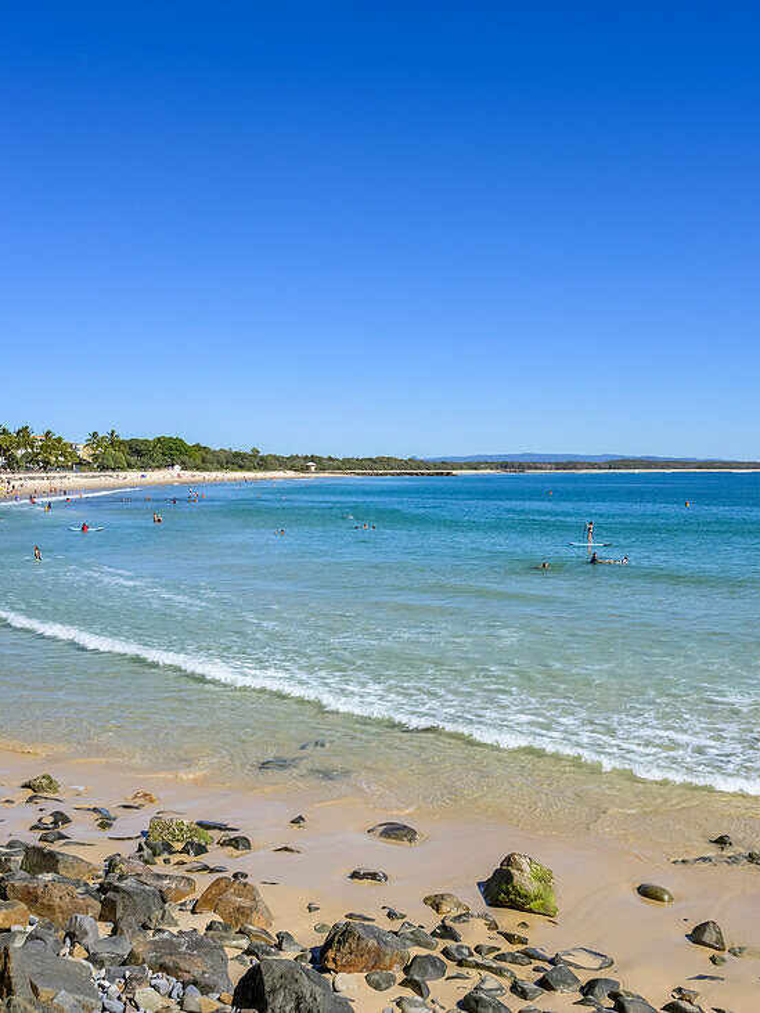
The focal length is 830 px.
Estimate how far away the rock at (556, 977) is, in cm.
652.7
